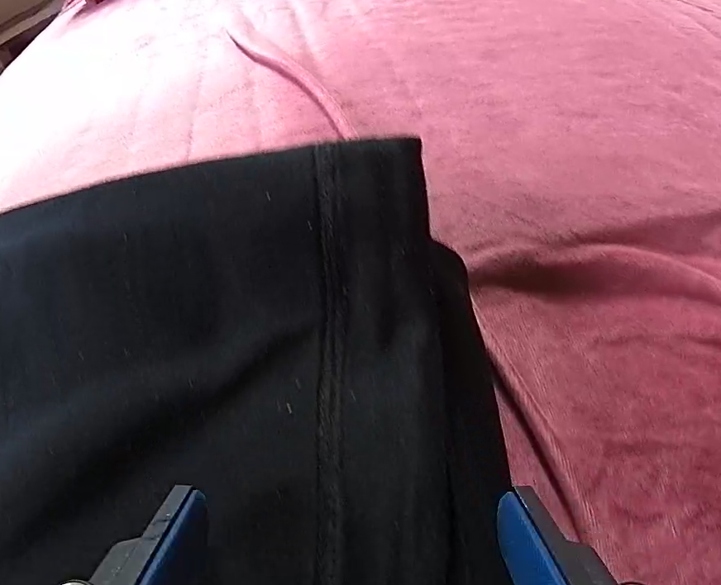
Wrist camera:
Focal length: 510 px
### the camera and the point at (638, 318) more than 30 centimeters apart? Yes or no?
No

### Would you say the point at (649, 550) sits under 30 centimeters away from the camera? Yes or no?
Yes

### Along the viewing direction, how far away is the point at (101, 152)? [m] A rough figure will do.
It's roughly 0.34 meters from the lens.

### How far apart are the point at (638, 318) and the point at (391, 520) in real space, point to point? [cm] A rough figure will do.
About 14 centimeters, straight-line.

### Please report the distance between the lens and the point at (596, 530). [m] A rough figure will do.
The camera is 0.14 meters from the point at (596, 530).

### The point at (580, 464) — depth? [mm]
Estimated at 154 millimeters.

